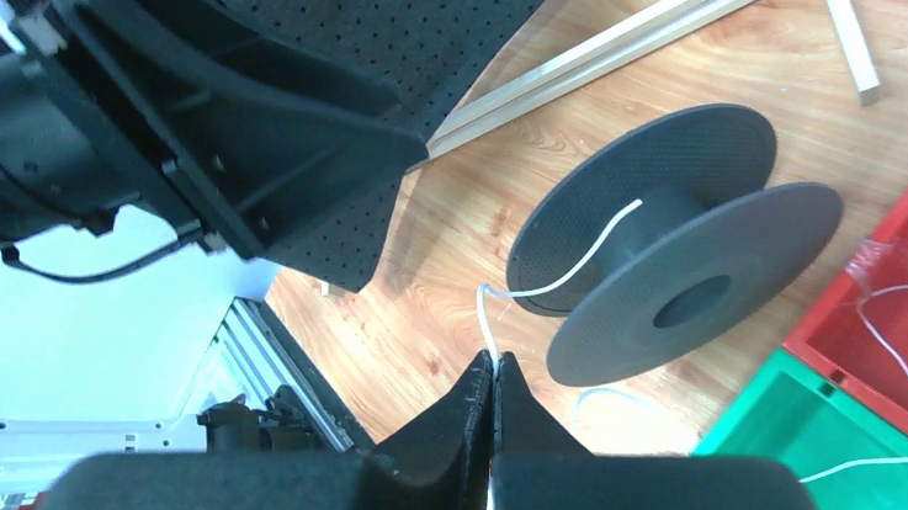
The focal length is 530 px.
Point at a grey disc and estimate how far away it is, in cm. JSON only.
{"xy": [709, 274], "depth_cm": 30.0}
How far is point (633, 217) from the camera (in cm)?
31.5
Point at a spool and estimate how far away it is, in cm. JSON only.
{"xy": [720, 239], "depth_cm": 27.2}
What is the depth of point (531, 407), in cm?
10.0
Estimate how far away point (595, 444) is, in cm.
45.4
